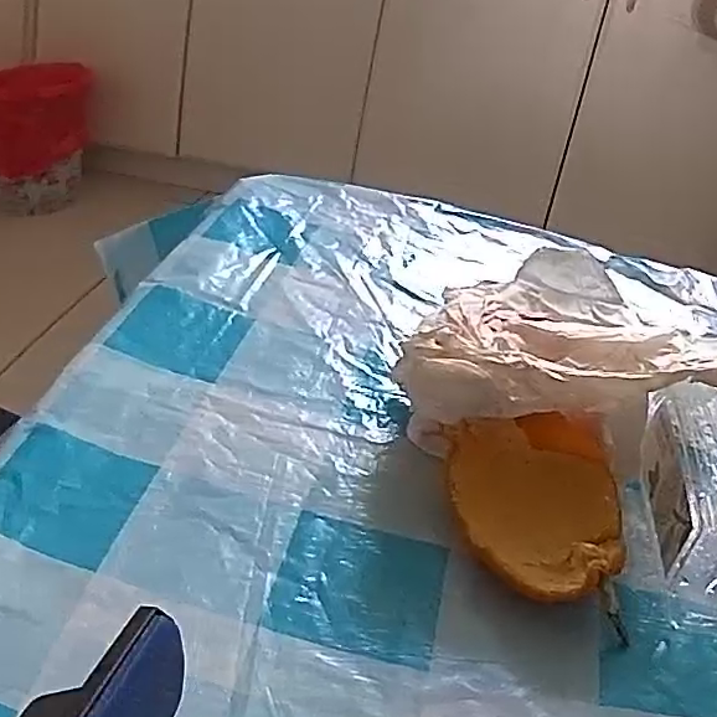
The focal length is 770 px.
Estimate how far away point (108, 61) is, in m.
1.286
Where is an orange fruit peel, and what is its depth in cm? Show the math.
Pixel: (537, 515)
Edges: (453, 517), (617, 501)
Apparent size = √((617 − 453)² + (517 − 501)²) = 165 px
Real size ≈ 5.9 cm
Depth = focal length × real size ÷ apparent size = 770 × 5.9 ÷ 165 = 27.5 cm
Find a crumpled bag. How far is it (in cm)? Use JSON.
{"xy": [561, 340], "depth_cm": 30.0}
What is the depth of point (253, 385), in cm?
32.2
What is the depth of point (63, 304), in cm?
106.8
